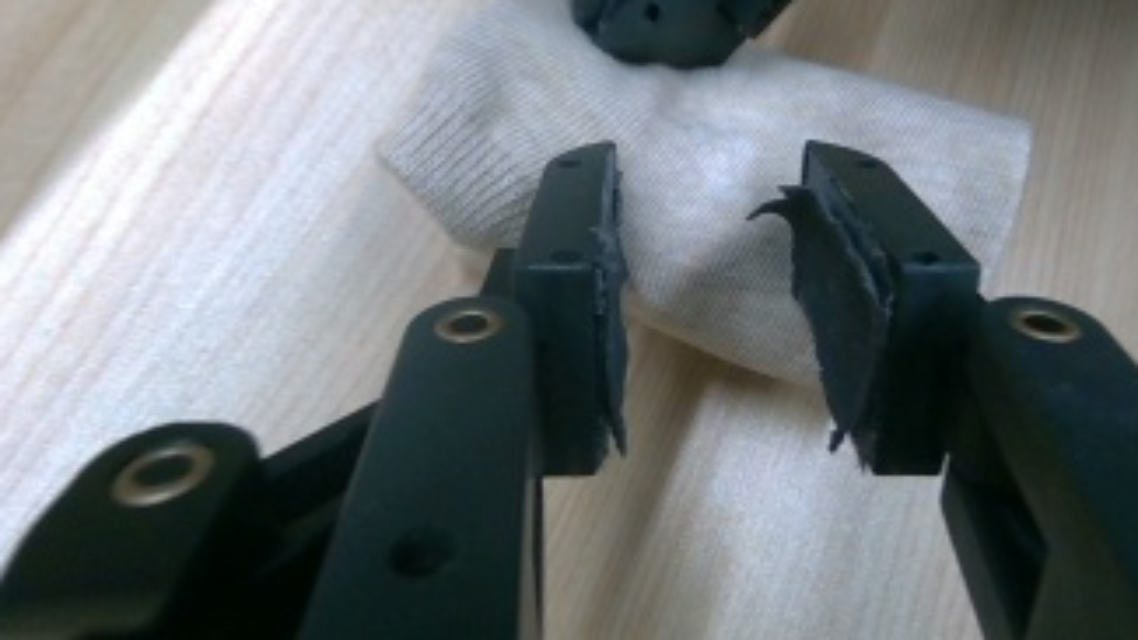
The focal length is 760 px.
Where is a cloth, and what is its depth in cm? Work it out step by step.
Location: (526, 96)
Edges: (655, 325), (736, 53)
Apparent size = sqrt((736 - 655)**2 + (325 - 53)**2) = 284 px
Physical size ~ 4.3 cm
Depth = focal length * physical size / apparent size = 760 * 4.3 / 284 = 11.5 cm
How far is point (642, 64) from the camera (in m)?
0.12
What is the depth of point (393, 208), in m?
0.13
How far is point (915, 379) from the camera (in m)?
0.08
